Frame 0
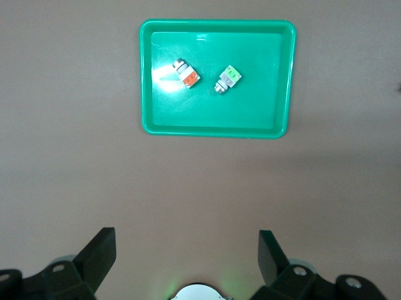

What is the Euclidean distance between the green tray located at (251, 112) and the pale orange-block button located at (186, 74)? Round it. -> ~17 cm
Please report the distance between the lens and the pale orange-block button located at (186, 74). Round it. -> ~54 cm
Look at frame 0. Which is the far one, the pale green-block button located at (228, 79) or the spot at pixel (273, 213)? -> the spot at pixel (273, 213)
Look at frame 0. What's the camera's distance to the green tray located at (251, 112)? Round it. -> ~58 cm
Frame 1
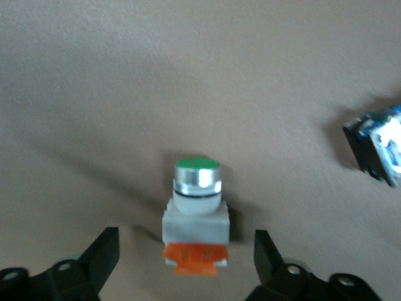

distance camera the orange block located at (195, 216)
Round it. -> ~13 cm
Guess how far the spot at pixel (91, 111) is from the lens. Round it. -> ~14 cm
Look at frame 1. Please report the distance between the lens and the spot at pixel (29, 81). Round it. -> ~14 cm
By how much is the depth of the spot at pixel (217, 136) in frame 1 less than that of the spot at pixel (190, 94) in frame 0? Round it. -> 43 cm
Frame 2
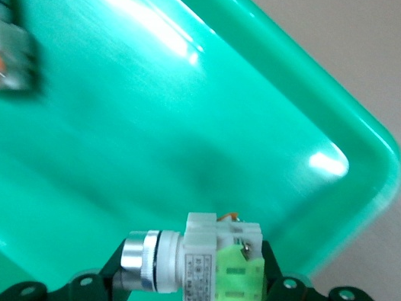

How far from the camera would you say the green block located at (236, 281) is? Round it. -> ~12 cm
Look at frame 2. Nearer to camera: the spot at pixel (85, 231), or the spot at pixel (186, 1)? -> the spot at pixel (186, 1)
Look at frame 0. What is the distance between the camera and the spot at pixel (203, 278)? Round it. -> ~69 cm
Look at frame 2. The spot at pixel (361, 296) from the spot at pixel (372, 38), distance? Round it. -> ~14 cm
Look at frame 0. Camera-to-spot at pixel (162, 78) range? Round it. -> ~57 cm
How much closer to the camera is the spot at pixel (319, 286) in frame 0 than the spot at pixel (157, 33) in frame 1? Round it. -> 3 cm
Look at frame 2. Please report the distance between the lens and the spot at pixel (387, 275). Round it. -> ~19 cm
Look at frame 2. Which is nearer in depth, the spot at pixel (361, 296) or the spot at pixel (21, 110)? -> the spot at pixel (361, 296)
